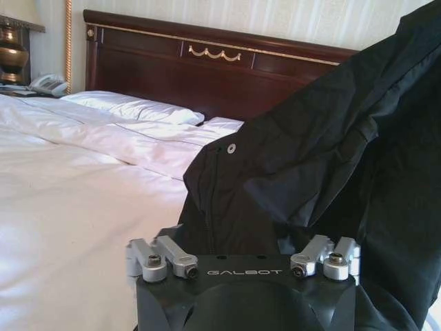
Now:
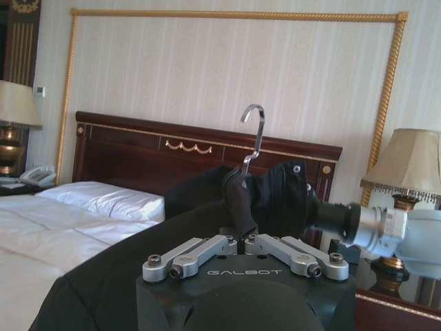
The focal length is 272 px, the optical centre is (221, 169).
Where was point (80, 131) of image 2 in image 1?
[90, 34]
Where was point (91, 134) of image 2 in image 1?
[103, 37]
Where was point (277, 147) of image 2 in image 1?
[313, 54]
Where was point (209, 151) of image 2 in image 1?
[238, 58]
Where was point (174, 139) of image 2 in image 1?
[198, 44]
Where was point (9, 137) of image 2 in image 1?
[10, 38]
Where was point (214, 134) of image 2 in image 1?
[244, 39]
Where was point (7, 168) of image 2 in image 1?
[12, 75]
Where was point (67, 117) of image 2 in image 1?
[72, 18]
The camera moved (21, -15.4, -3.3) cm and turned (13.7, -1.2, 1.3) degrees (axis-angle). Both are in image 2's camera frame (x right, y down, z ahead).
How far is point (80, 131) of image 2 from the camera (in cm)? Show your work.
In image 1: (90, 34)
Lens distortion: small
Corrected for the turn = (90, 34) rotated by (-13.7, 1.2, -1.3) degrees = (105, 111)
Parallax in x = 105 - 80 = 25 px
Pixels from centre = 105 - 221 = -116 px
Depth = (focal length · move right - pixels from centre · move ahead) / parallax = (272 · 21 - (-116) · (-3.3)) / 25 = (5712 - 382.8) / 25 = 5329.2 / 25 = 213.2 cm
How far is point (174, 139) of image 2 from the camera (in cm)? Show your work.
In image 1: (198, 44)
Lens distortion: small
Corrected for the turn = (198, 44) rotated by (-13.7, 1.2, -1.3) degrees = (203, 117)
Parallax in x = 203 - 174 = 29 px
Pixels from centre = 203 - 221 = -18 px
Depth = (focal length · move right - pixels from centre · move ahead) / parallax = (272 · 21 - (-18) · (-3.3)) / 29 = (5712 - 59.4) / 29 = 5652.6 / 29 = 194.9 cm
